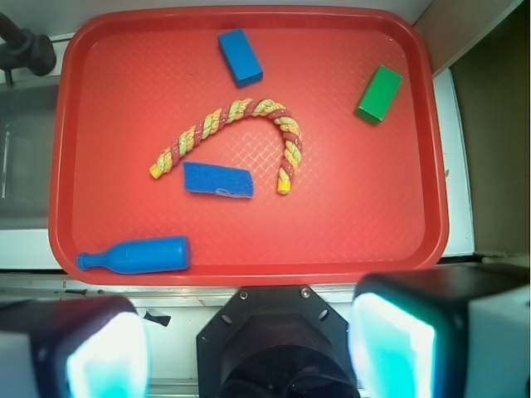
Give a pixel on the tray, and its distance along the optical axis in cm.
Answer:
<398, 240>, 28.2 cm
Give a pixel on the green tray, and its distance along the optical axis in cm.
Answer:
No green tray in view, so I can't say.
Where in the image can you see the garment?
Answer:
I can't spot any garment.
Where in the image do you see the sponge, and how far from the camera (in cm)?
Answer:
<217, 179>, 26.5 cm
